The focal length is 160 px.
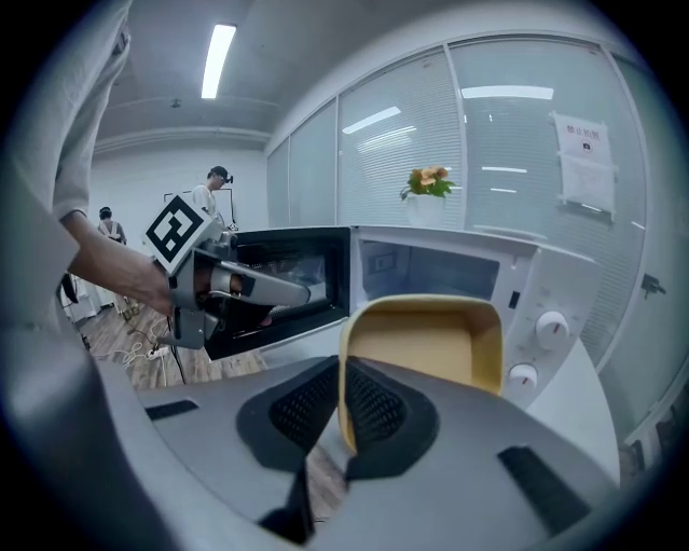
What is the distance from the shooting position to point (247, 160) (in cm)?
237.9

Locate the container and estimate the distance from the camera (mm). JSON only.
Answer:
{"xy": [425, 345], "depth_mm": 147}

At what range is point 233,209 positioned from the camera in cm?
249.3

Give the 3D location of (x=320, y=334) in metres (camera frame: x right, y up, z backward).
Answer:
(-0.058, -0.144, -0.379)

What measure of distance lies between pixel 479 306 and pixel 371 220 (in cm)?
120.9

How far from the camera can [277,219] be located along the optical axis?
258.2cm

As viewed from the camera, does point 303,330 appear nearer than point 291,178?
Yes

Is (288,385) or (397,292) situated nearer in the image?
(288,385)

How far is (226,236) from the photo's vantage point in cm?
17.4

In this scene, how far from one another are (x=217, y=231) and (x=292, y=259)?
168 millimetres

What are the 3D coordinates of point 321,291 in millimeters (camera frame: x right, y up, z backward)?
(-55, -39, -387)

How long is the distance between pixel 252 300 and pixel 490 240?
29.0 centimetres

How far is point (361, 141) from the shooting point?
44.12 inches

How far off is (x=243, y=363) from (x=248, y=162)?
326.9cm

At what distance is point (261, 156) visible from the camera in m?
2.50

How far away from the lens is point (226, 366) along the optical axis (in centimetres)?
92.1

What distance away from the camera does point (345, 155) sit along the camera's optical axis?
4.193 feet

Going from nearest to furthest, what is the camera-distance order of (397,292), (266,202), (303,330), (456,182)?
(303,330), (397,292), (456,182), (266,202)
